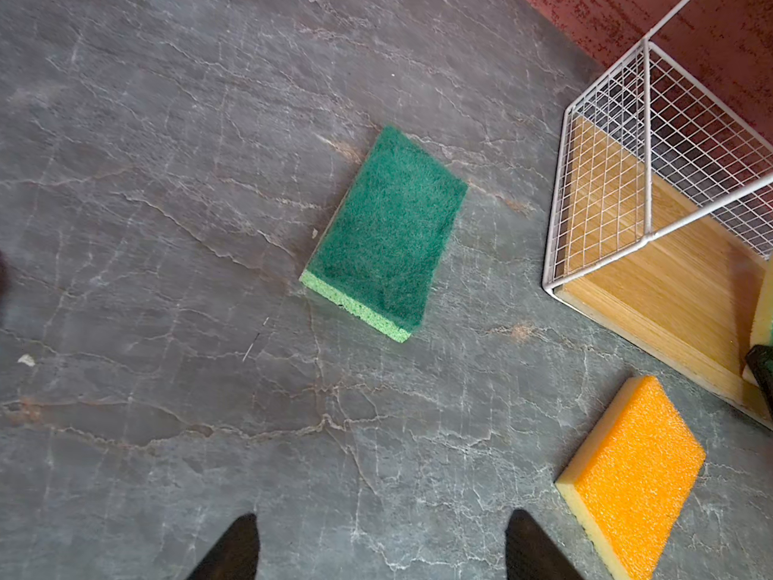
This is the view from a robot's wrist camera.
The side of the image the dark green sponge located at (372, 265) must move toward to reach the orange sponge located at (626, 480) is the right.
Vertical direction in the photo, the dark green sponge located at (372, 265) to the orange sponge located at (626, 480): down.
